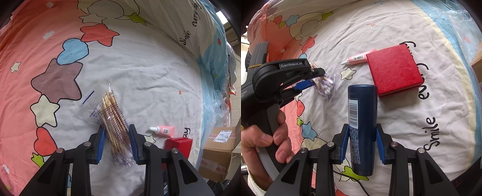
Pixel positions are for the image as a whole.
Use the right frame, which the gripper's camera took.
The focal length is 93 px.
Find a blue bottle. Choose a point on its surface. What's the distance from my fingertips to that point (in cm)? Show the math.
Where the fingertips would meet: at (362, 128), depth: about 12.9 cm
Blue bottle: at (362, 128), depth: about 9.8 cm
Forward = object depth - fingertip depth = 9.8 - 12.9 = -3.1 cm
Right of the fingertips: about -0.1 cm
Down from the fingertips: about -1.0 cm
Distance = sqrt(forward^2 + right^2 + down^2) = sqrt((-3.1)^2 + (-0.1)^2 + (-1.0)^2) = 3.3 cm
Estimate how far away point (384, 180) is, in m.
0.142
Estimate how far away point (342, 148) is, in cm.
7.6
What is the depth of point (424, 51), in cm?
12.6
